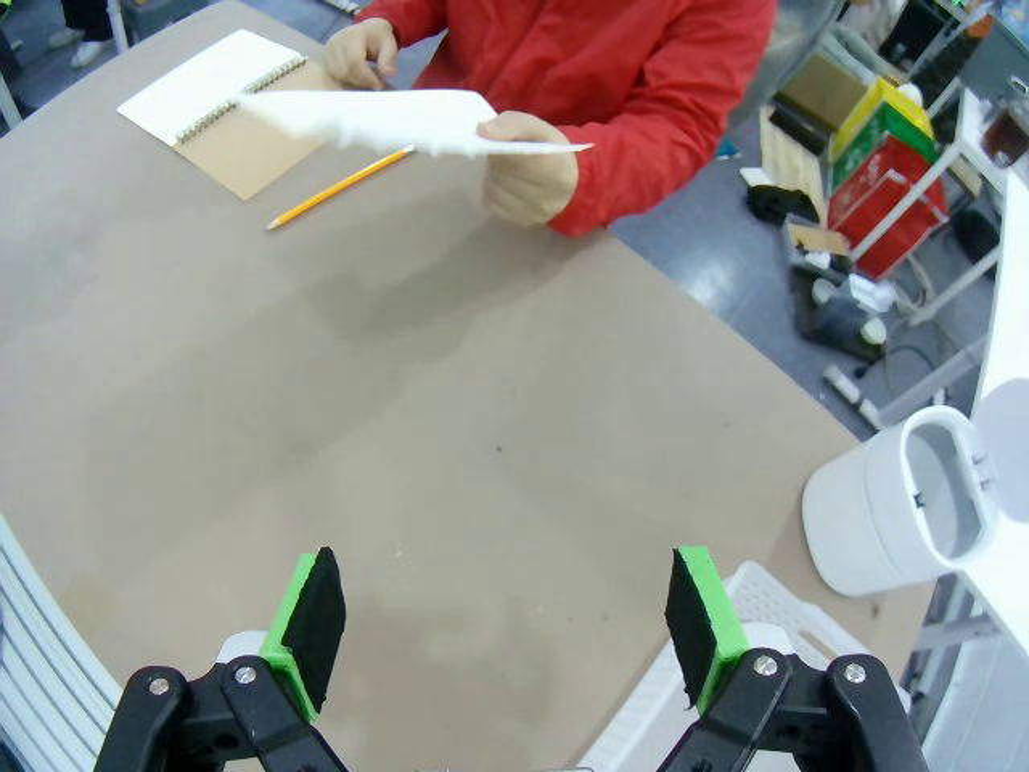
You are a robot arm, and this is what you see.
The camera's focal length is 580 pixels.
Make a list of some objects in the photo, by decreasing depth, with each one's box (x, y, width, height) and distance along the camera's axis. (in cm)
cardboard box: [778, 51, 89, 79], 215.5 cm
yellow box: [830, 77, 104, 85], 188.9 cm
red box: [828, 135, 119, 145], 160.8 cm
spiral notebook: [117, 29, 219, 170], 54.4 cm
white plastic basket: [577, 561, 290, 211], 39.0 cm
white trash can: [802, 407, 196, 188], 35.7 cm

